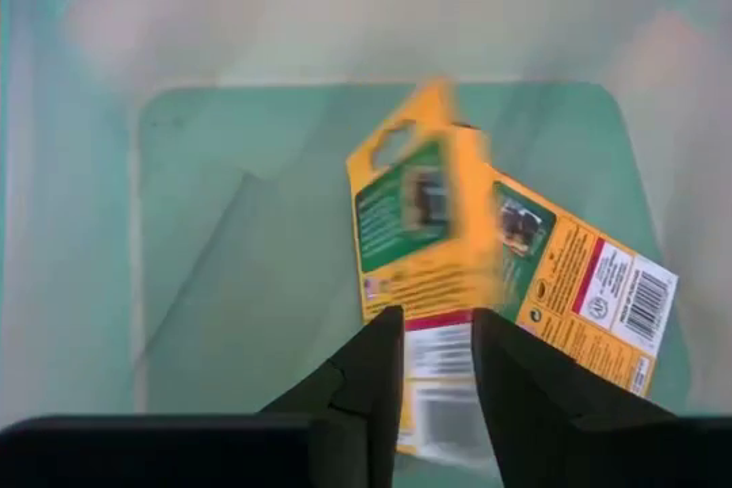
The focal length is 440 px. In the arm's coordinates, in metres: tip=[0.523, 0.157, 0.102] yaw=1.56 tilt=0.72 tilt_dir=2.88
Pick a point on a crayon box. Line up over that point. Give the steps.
Crayon box: at (415, 244)
Going straight down, the gripper lands at: (423, 333)
Error right in the picture ≈ -0.002 m
Error up in the picture ≈ 0.026 m
Picture right, in the arm's axes = (cos(yaw), sin(yaw)) = (cos(1.56), sin(1.56)) = (0.011, 1.000)
Picture up, in the arm's axes = (-sin(yaw), cos(yaw)) = (-1.000, 0.011)
Move = error right × picture right + error up × picture up = -0.002 × (0.011, 1.000) + 0.026 × (-1.000, 0.011) = (-0.026, -0.002) m
New position = tip + move = (0.523, 0.157) + (-0.026, -0.002) = (0.497, 0.155) m
Distance to move = √((-0.026)² + (-0.002)²) = 0.026 m
Lined up already (within 0.02 m)? 0.026 ≥ 0.02, so no
